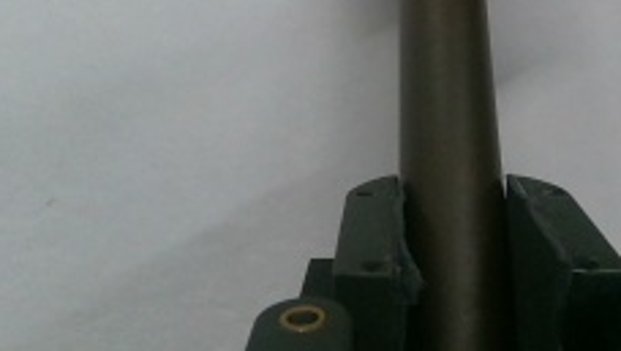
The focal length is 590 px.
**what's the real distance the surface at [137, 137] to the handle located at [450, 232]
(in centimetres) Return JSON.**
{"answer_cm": 8.3}

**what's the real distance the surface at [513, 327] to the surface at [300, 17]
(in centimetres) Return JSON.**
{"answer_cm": 11.1}

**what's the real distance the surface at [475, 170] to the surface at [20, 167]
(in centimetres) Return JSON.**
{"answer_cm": 9.9}

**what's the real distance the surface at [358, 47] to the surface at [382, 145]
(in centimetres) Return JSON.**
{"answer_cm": 3.2}

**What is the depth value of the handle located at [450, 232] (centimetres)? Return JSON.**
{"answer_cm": 9.2}

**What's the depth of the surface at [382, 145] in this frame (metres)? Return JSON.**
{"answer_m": 0.151}

